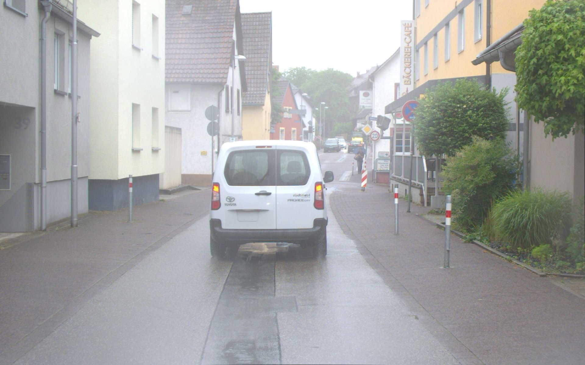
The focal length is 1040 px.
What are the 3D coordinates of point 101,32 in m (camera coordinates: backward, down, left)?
(-24.52, -3.42, 4.44)

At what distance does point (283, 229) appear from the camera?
1507cm

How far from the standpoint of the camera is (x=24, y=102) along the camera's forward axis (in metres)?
18.4

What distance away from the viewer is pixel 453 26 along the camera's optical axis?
36528mm

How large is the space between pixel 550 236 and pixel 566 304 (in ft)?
17.0

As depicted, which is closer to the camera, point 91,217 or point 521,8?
point 91,217

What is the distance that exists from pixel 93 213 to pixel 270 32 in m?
46.2

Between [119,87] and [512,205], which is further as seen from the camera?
[119,87]

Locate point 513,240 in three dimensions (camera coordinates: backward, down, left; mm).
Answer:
(-16857, 996, -3599)

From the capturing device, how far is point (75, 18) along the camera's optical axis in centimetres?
2165

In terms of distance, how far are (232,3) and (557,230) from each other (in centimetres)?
3988

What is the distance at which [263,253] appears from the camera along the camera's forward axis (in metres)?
15.0

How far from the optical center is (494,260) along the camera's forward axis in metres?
15.2

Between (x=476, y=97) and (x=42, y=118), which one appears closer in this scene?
(x=42, y=118)

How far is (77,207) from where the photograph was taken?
23138 millimetres

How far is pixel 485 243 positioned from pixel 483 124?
338 inches

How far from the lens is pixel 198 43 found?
172 ft

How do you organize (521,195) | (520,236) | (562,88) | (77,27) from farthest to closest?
(77,27), (521,195), (520,236), (562,88)

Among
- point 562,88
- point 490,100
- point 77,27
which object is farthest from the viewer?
point 490,100

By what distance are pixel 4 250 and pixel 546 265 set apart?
835 centimetres

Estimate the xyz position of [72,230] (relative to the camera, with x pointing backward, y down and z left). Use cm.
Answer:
(-2091, 102, 437)

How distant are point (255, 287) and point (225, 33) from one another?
126 feet

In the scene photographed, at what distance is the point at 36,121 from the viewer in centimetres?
1983
